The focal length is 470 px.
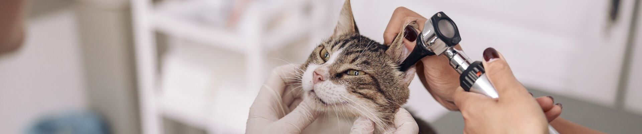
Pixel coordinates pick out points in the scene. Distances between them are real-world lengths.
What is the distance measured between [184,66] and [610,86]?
57.2 inches

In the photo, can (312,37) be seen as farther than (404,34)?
Yes

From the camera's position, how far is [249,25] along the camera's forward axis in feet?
4.52

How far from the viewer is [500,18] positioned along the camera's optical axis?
4.54 ft

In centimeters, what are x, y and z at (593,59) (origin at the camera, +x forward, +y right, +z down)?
(152, 88, -2)

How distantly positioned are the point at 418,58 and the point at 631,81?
1297 mm

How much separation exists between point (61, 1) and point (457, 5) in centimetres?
141

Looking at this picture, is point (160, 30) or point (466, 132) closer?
point (466, 132)

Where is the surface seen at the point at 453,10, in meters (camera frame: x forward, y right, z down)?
(1.36, 0.38, -0.16)

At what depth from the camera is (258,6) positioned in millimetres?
1357

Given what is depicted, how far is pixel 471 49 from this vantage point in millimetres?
1021

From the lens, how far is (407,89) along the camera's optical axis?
0.57 m

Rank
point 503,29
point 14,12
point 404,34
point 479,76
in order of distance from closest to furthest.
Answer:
point 479,76 → point 404,34 → point 14,12 → point 503,29

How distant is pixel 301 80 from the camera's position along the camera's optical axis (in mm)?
597

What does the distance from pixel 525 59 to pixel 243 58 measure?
0.94m

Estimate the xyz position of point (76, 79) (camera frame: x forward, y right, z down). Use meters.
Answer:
(2.00, -1.04, 0.05)

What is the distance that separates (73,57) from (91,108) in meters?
0.26

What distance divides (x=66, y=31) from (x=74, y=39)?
0.22 ft

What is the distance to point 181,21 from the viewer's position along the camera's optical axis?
5.10 feet

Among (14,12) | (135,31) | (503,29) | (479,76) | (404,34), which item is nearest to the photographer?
(479,76)

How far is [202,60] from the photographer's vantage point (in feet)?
5.58

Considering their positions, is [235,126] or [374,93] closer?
[374,93]

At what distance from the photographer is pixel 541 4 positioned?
139 centimetres
